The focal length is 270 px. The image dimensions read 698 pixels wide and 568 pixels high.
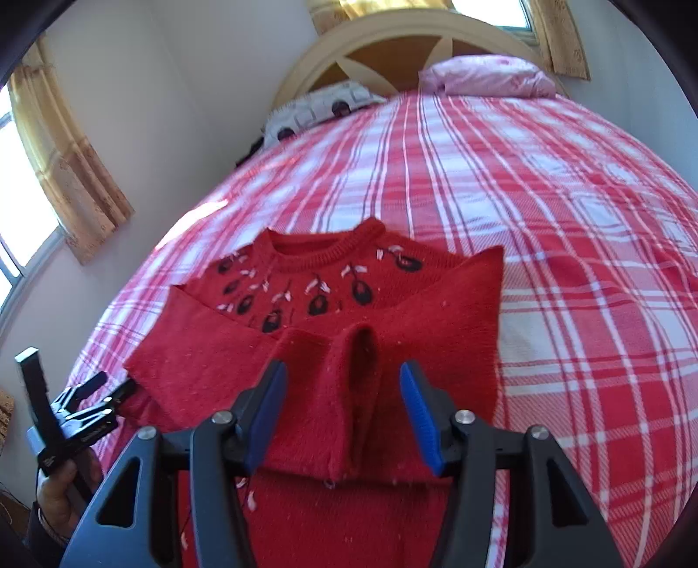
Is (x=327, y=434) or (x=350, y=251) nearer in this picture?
(x=327, y=434)

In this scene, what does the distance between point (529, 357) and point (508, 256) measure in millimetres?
104

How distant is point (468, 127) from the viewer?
47.2 cm

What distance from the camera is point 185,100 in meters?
1.34

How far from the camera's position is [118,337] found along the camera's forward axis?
38.5 cm

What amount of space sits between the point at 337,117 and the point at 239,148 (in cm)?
108.4

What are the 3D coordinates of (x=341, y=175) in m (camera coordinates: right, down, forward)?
(0.002, -0.228, 0.461)

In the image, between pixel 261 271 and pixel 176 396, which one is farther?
pixel 261 271

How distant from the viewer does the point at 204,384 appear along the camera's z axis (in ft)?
0.69

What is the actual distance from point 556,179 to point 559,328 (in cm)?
26.3

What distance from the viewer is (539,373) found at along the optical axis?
134mm

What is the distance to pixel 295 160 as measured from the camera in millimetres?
702

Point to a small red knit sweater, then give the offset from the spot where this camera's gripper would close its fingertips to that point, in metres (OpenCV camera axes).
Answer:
(340, 315), offset (-0.001, -0.023, 0.090)

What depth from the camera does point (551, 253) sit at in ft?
0.61

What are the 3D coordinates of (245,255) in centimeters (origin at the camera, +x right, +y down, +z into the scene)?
(-12.7, -5.7, 34.0)

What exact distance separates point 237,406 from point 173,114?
7.094 ft

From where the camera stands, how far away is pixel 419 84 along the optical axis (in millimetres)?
1089

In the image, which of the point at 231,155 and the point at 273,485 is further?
the point at 231,155
